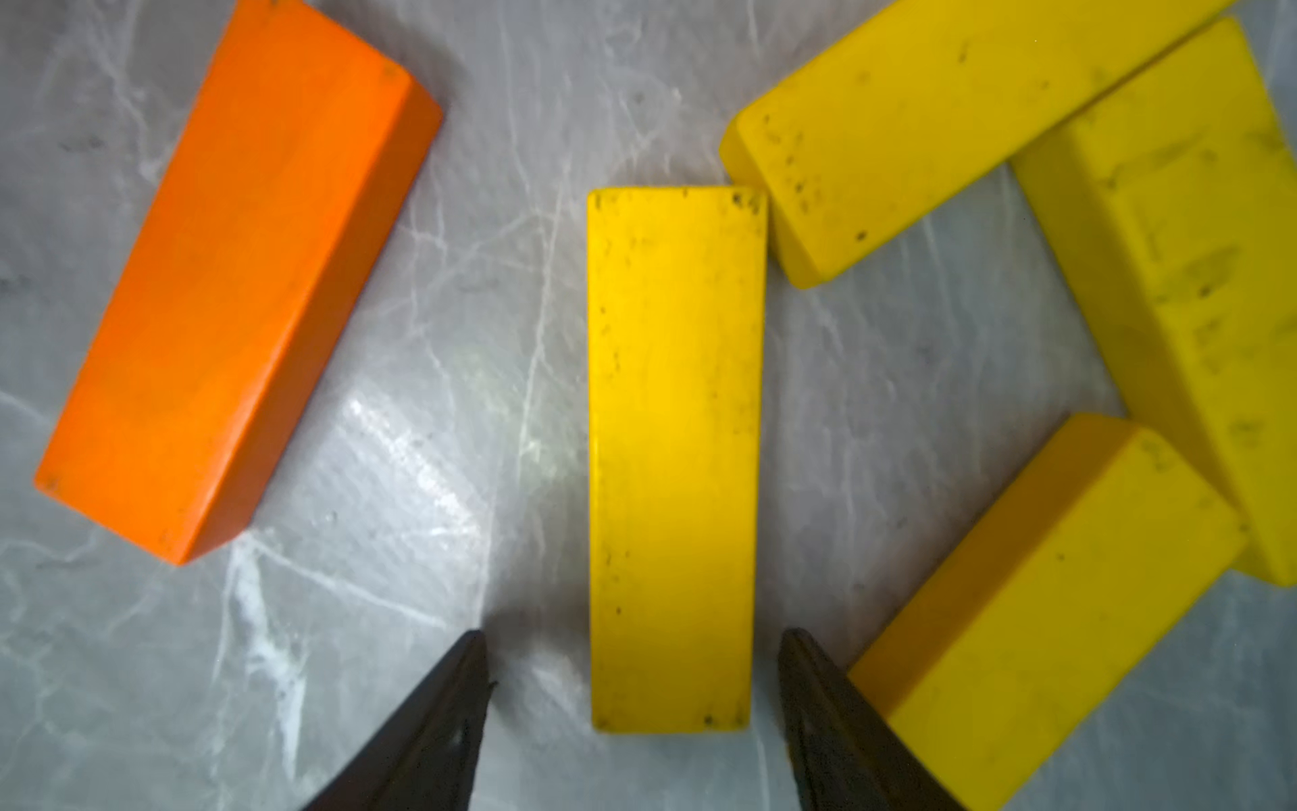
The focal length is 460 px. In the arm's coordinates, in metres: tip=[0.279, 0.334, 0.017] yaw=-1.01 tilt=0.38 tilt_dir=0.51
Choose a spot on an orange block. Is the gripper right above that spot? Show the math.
Orange block: at (313, 122)
Where the gripper would land: (637, 656)
Error right in the picture ≈ -0.053 m
Error up in the picture ≈ 0.094 m
Picture right, in the arm's axes = (cos(yaw), sin(yaw)) = (cos(-1.01), sin(-1.01)) = (0.532, -0.847)
Picture up, in the arm's axes = (-sin(yaw), cos(yaw)) = (0.847, 0.532)
Move = error right × picture right + error up × picture up = -0.053 × (0.532, -0.847) + 0.094 × (0.847, 0.532) = (0.051, 0.095) m
Goal = tip + move = (0.279, 0.334) + (0.051, 0.095) = (0.330, 0.429) m
Length of the move = √(0.051² + 0.095²) = 0.108 m
Lined up (within 0.02 m)? 0.108 ≥ 0.02, so no
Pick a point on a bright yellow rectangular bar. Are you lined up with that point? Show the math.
Bright yellow rectangular bar: at (1159, 184)
Where the gripper would land: (637, 656)
Error right in the picture ≈ 0.086 m
Error up in the picture ≈ 0.085 m
Picture right, in the arm's axes = (cos(yaw), sin(yaw)) = (cos(-1.01), sin(-1.01)) = (0.532, -0.847)
Picture up, in the arm's axes = (-sin(yaw), cos(yaw)) = (0.847, 0.532)
Move = error right × picture right + error up × picture up = 0.086 × (0.532, -0.847) + 0.085 × (0.847, 0.532) = (0.118, -0.028) m
Goal = tip + move = (0.279, 0.334) + (0.118, -0.028) = (0.397, 0.306) m
Length of the move = √(0.118² + (-0.028)²) = 0.121 m
Lined up (within 0.02 m)? 0.121 ≥ 0.02, so no
